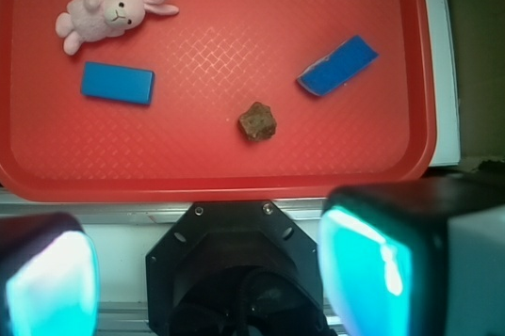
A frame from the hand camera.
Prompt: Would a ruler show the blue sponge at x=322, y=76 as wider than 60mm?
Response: no

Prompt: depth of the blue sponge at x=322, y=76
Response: 277mm

